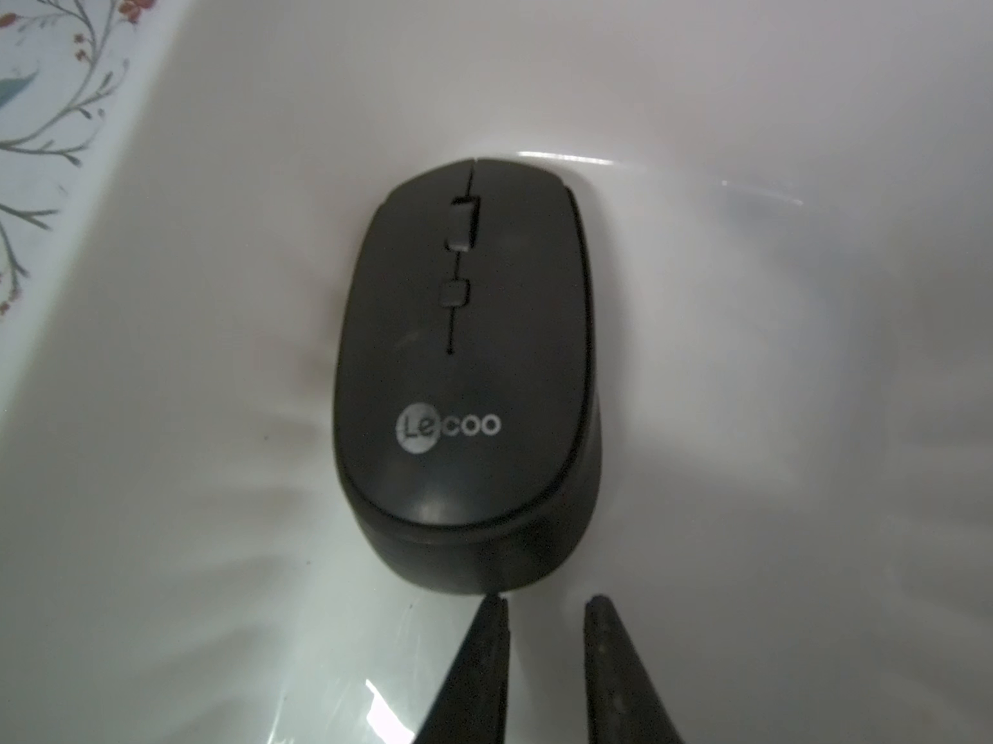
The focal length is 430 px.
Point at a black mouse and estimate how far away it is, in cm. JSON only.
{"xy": [468, 448], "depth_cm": 8.4}
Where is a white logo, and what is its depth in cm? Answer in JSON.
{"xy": [420, 427], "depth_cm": 8.6}
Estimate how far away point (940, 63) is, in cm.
8.5
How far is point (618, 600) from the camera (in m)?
0.109
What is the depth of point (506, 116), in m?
0.120
